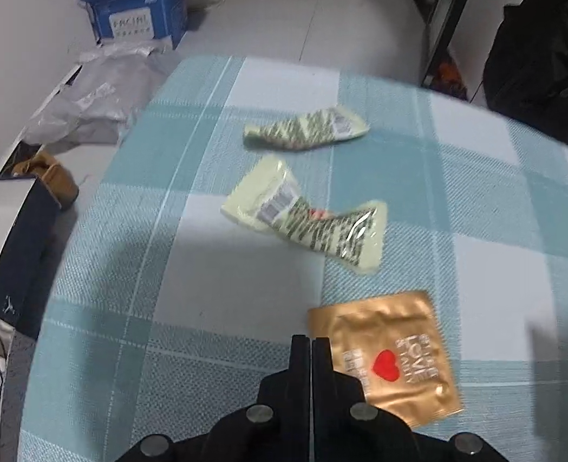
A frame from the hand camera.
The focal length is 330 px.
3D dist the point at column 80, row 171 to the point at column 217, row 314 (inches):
30.4
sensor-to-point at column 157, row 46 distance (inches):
33.9
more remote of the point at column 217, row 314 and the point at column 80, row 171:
point at column 80, row 171
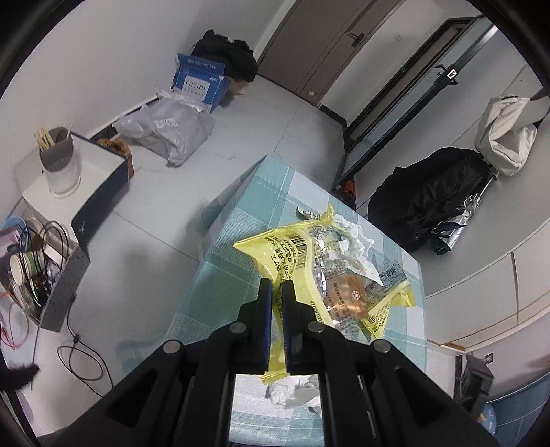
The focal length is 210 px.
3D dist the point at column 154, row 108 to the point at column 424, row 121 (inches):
49.1
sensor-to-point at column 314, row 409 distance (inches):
6.5
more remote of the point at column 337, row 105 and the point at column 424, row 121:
point at column 337, row 105
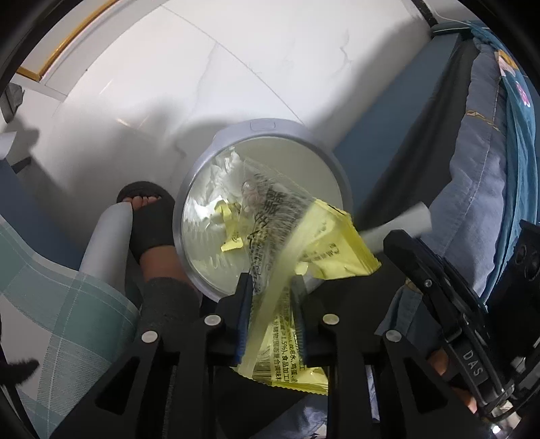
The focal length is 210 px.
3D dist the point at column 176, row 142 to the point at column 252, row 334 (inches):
14.9
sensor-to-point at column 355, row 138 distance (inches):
16.7
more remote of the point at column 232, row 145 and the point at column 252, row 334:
point at column 232, row 145
